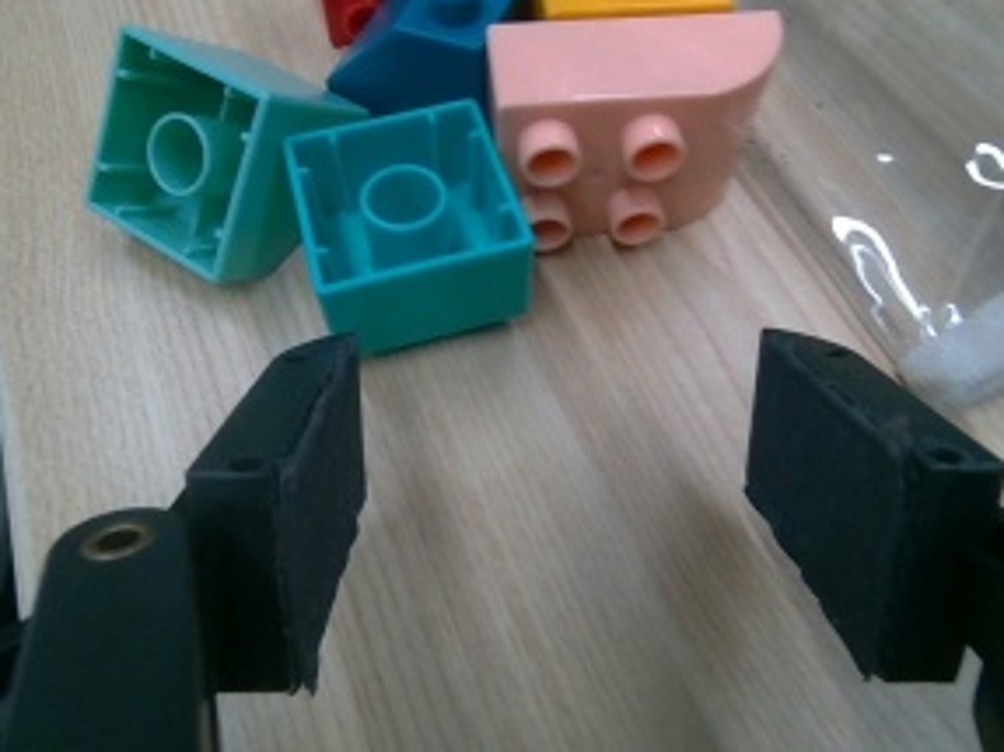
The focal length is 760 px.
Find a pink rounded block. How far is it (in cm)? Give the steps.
Location: (627, 92)
Opposite edges: (497, 138), (746, 126)
Size in pixels = sqrt((746 - 497)**2 + (138 - 126)**2) = 249 px
Physical size ~ 4.0 cm
Depth = focal length * physical size / size in pixels = 760 * 4.0 / 249 = 12.2 cm
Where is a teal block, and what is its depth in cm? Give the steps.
Location: (418, 236)
Opposite edges: (386, 118), (441, 335)
Size in pixels = sqrt((441 - 386)**2 + (335 - 118)**2) = 224 px
Physical size ~ 3.6 cm
Depth = focal length * physical size / size in pixels = 760 * 3.6 / 224 = 12.2 cm
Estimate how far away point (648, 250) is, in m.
0.138
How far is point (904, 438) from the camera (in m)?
0.069
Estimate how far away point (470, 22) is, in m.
0.127
